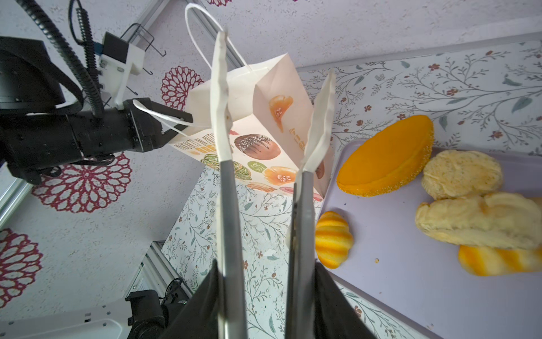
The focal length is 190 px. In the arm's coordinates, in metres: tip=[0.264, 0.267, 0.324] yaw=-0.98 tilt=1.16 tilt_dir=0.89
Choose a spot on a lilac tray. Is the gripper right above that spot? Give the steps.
Lilac tray: pixel (465, 306)
Going straight down, the gripper lands at: (267, 273)
Offset right in the picture ≈ 0.109 m
Offset up in the picture ≈ -0.017 m
Picture right, in the arm's axes = (cos(yaw), sin(yaw)) = (cos(-0.98), sin(-0.98)) = (0.557, -0.830)
Picture up, in the arm's axes = (-sin(yaw), cos(yaw)) = (0.830, 0.557)
Move = offset right × picture right + offset up × picture up = 0.109 × (0.557, -0.830) + (-0.017) × (0.830, 0.557) = (0.047, -0.100) m
Target = tip + move = (0.264, 0.267) + (0.047, -0.100) = (0.311, 0.167) m
Distance to move = √(0.047² + (-0.100)²) = 0.110 m
Lined up (within 0.02 m)? 0.110 ≥ 0.02, so no
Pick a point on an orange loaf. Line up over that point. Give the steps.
Orange loaf: pixel (386, 163)
Going straight down, the gripper lands at: (267, 273)
Offset right in the picture ≈ 0.083 m
Offset up in the picture ≈ 0.168 m
Picture right, in the arm's axes = (cos(yaw), sin(yaw)) = (cos(-0.98), sin(-0.98)) = (0.557, -0.830)
Picture up, in the arm's axes = (-sin(yaw), cos(yaw)) = (0.830, 0.557)
Move = offset right × picture right + offset up × picture up = 0.083 × (0.557, -0.830) + 0.168 × (0.830, 0.557) = (0.186, 0.025) m
Target = tip + move = (0.264, 0.267) + (0.186, 0.025) = (0.450, 0.292) m
Distance to move = √(0.186² + 0.025²) = 0.188 m
Lined up already (within 0.02 m)? 0.188 ≥ 0.02, so no
